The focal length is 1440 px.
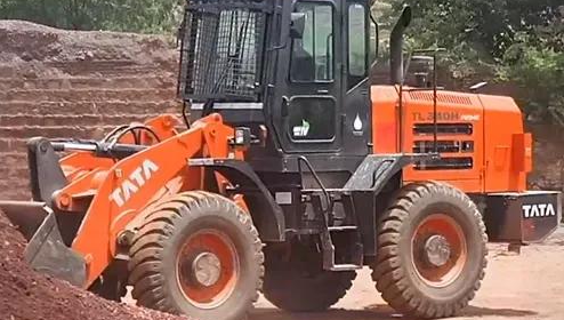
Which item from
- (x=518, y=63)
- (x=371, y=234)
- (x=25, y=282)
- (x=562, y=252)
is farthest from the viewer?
(x=518, y=63)

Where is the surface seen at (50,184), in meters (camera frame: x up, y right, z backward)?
(-0.21, -2.02, -12.50)

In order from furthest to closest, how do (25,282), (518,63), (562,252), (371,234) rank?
(518,63), (562,252), (371,234), (25,282)

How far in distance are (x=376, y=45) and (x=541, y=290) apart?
4.52 metres

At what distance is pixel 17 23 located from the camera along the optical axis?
29.1 m

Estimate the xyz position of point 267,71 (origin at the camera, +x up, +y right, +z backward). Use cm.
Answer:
(79, -13, -1292)

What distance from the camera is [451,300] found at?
45.4 feet

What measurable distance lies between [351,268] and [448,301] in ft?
3.55

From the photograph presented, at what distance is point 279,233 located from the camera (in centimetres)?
1290

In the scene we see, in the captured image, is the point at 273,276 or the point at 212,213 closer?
the point at 212,213

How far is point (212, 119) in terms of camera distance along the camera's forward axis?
12.8 meters

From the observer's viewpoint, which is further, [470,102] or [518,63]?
[518,63]

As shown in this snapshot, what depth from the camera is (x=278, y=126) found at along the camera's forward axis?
1302cm

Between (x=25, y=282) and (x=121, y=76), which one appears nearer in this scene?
(x=25, y=282)

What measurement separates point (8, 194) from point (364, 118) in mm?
13180

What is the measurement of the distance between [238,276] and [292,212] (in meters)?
1.10

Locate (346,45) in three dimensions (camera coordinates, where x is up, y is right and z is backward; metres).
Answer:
(1.07, 0.60, -13.43)

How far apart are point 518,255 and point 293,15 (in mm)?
9182

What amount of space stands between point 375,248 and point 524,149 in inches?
99.3

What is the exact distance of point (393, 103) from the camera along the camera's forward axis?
1406cm

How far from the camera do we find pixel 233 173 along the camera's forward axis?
12.9m

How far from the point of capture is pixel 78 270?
37.3 ft

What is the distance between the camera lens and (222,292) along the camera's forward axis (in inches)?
487
